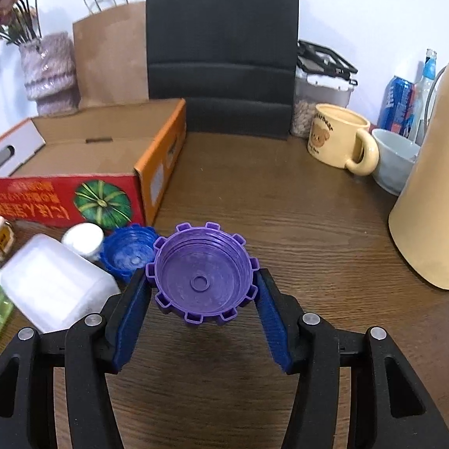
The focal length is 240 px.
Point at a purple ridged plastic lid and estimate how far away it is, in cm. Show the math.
Location: (202, 270)
Edges: (146, 274), (253, 272)
Apparent size = sqrt((253 - 146)^2 + (274 - 272)^2) = 107 px
True size: about 5.0 cm
Depth = focal length * true size / apparent size = 240 * 5.0 / 107 = 11.2 cm
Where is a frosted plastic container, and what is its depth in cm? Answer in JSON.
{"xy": [52, 284], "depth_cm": 13.2}
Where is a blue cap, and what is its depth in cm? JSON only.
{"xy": [128, 249], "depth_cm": 19.5}
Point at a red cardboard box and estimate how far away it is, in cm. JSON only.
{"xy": [100, 166], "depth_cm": 32.5}
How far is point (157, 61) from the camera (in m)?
0.347
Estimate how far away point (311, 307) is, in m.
0.160
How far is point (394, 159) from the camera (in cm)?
23.7
